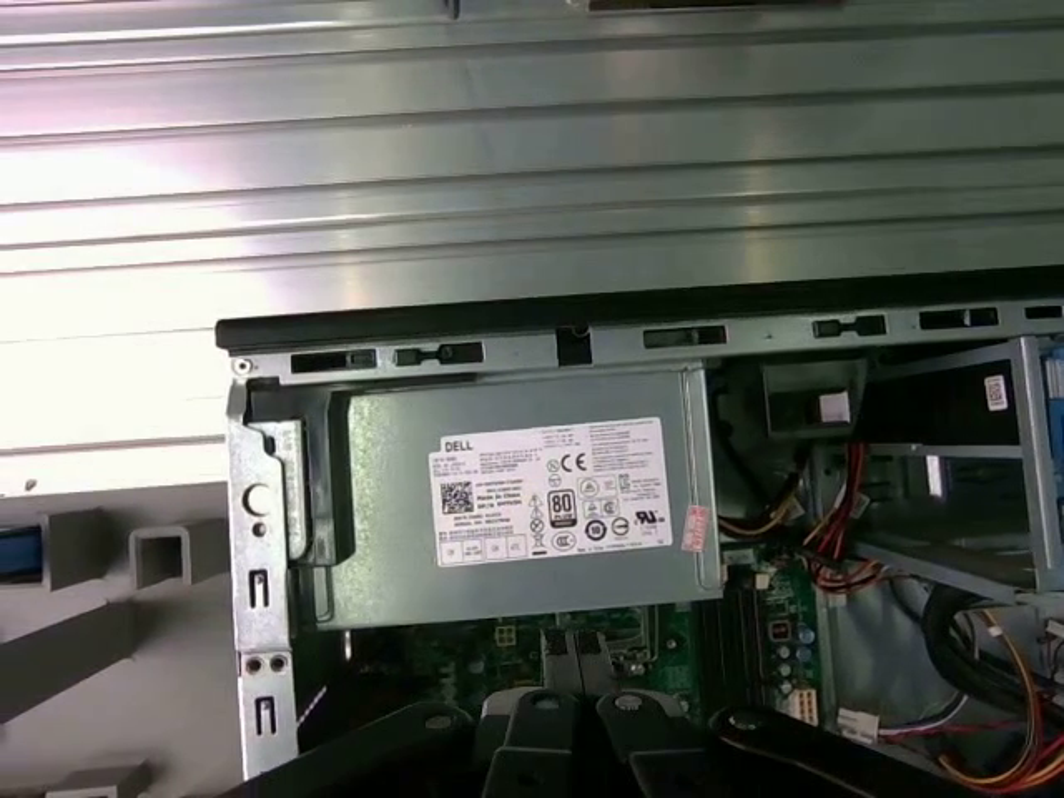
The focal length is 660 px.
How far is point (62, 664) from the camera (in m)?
0.300
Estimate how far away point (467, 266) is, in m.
0.379
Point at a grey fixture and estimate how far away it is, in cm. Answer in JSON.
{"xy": [73, 551], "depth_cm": 33.7}
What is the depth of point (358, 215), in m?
0.379
